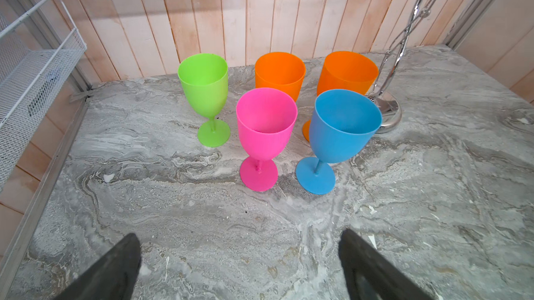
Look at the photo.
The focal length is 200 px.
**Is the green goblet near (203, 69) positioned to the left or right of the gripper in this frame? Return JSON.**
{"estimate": "left"}

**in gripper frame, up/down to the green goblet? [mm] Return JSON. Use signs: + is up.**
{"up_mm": 9}

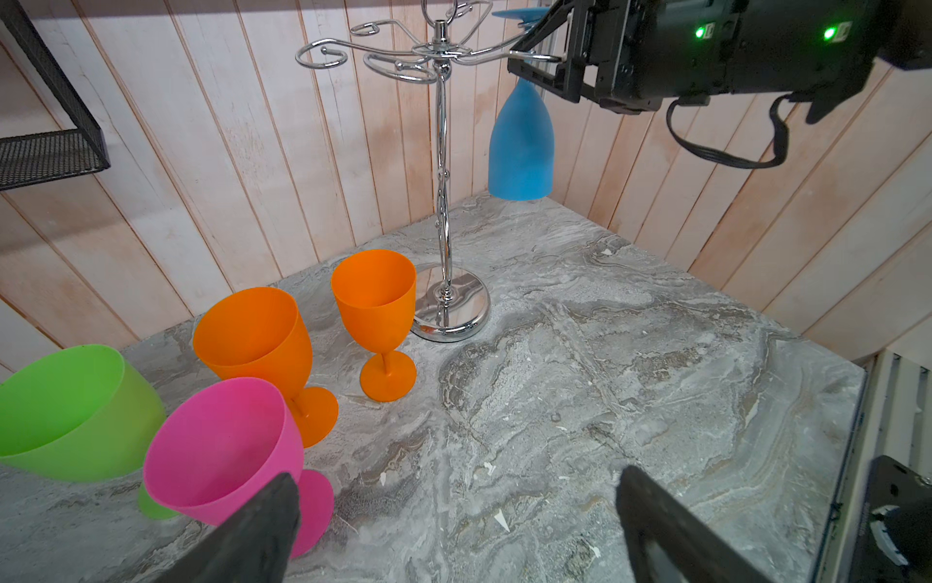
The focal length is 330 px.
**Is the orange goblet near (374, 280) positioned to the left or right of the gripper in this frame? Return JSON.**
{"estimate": "left"}

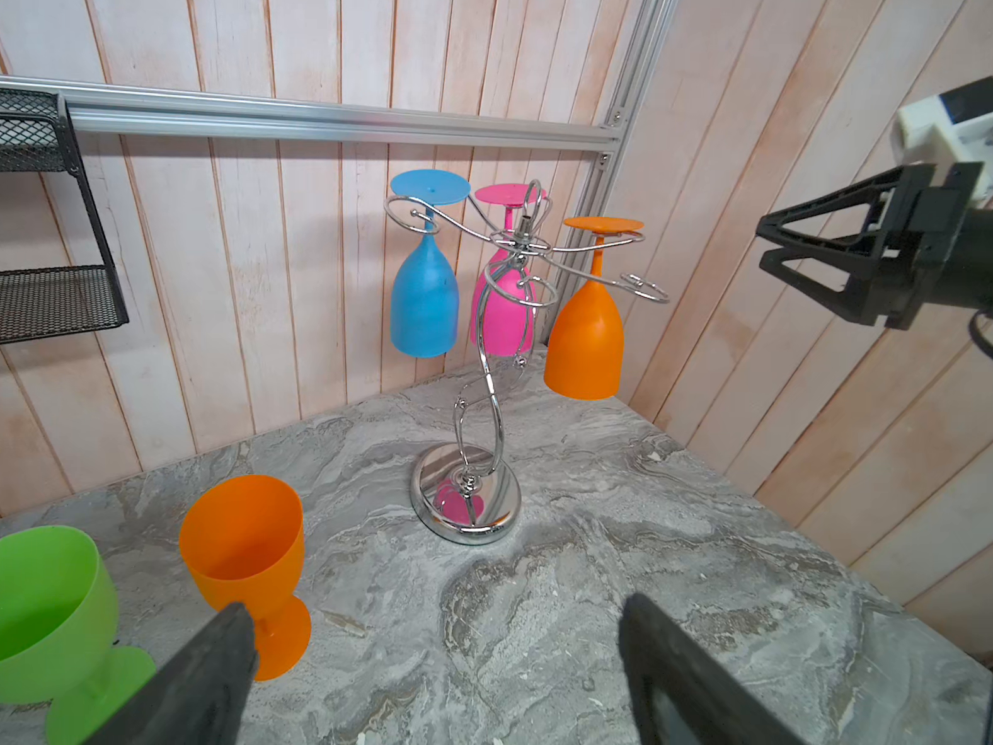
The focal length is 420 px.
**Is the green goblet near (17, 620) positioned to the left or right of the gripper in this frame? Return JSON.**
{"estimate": "left"}

